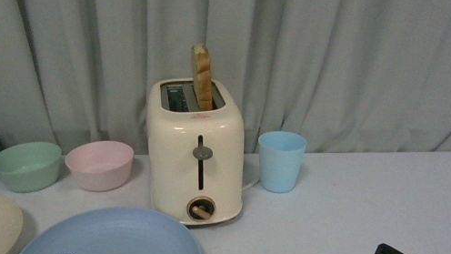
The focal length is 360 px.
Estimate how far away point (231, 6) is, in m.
0.550
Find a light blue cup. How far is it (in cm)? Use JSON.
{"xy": [279, 176], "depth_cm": 58.3}
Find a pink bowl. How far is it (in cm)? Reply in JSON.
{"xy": [107, 176], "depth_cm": 59.9}
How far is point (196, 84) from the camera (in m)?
0.517
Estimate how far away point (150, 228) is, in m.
0.512
